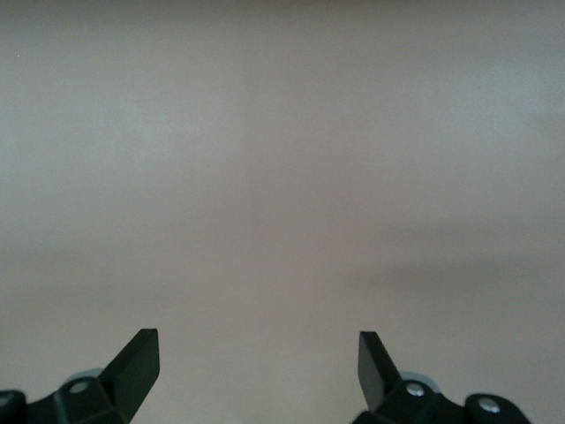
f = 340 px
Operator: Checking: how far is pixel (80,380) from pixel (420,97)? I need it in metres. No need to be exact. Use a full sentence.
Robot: The direct distance between pixel (80,380) and pixel (420,97) works out to 0.58 m.
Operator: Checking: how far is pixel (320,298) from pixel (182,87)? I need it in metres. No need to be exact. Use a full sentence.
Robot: The direct distance between pixel (320,298) and pixel (182,87) works out to 0.43 m.
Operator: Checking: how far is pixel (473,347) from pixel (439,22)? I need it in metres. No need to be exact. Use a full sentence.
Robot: The direct distance between pixel (473,347) and pixel (439,22) works out to 0.56 m.
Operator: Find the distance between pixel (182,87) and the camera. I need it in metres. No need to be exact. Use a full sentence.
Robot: Pixel (182,87) sits 0.56 m from the camera.
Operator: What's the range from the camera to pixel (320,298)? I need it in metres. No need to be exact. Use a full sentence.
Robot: Pixel (320,298) sits 0.61 m from the camera.
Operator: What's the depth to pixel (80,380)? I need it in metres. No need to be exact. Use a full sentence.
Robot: From where the picture was taken, pixel (80,380) is about 0.11 m away.
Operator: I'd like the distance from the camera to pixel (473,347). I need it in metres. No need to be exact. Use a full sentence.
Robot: The camera sees pixel (473,347) at a depth of 0.61 m.
